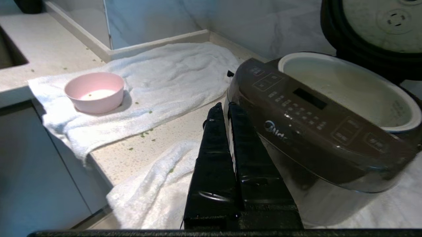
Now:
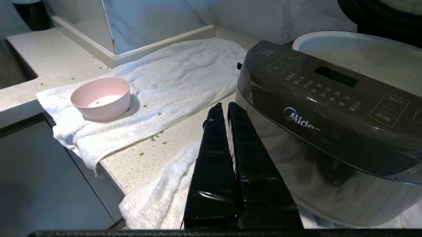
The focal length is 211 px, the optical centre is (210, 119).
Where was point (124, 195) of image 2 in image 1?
[112, 186]
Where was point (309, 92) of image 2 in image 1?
[286, 110]
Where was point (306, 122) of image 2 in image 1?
[281, 135]
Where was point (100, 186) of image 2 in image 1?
[81, 176]
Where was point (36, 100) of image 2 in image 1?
[27, 86]
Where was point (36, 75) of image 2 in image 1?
[26, 61]
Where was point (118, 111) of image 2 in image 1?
[111, 106]
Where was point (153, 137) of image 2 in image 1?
[143, 133]
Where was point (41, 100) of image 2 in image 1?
[32, 87]
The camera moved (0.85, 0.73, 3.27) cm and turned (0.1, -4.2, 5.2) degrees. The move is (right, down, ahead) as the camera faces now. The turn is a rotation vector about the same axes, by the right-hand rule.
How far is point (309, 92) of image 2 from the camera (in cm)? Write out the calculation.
In image 1: (286, 110)
Lens distortion: small
Without the rotation = (286, 110) rotated by (-0.1, 4.2, -5.2) degrees = (303, 102)
Disparity in y = 102 - 92 = 10 px
Pixels from centre = 102 - 119 = -17 px
Depth = (focal length * move down - pixels from centre * move ahead) / disparity = (211 * 0.73 - (-17) * 3.27) / 10 = (154.03 - (-55.59)) / 10 = 209.62 / 10 = 21.0 cm
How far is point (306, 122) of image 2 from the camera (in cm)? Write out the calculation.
In image 1: (281, 135)
Lens distortion: small
Without the rotation = (281, 135) rotated by (-0.1, 4.2, -5.2) degrees = (300, 128)
Disparity in x = 300 - 306 = -6 px, too small to triangulate
Depth by eye ≈ 20.8 cm
